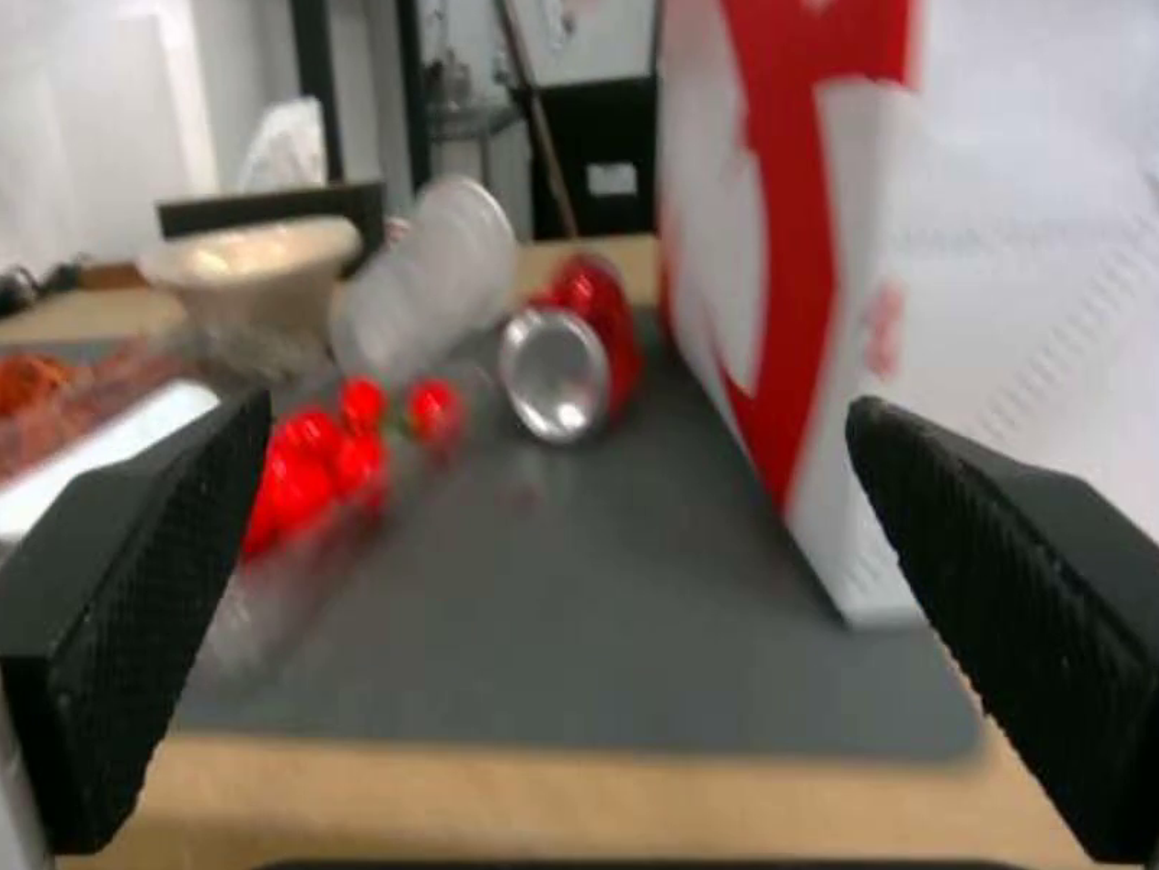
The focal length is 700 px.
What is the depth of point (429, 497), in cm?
33.5
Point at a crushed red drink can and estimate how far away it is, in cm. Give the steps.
Position in the image: (568, 354)
Endpoints: (526, 308), (627, 398)
Span in the image = sqrt((627 - 526)**2 + (398 - 308)**2) = 135 px
Real span ~ 7.4 cm
Depth = focal length * real span / span in the image = 700 * 7.4 / 135 = 38.4 cm
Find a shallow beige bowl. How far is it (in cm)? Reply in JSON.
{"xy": [246, 279], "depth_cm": 43.4}
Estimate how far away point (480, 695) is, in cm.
22.9
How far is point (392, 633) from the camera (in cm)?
25.8
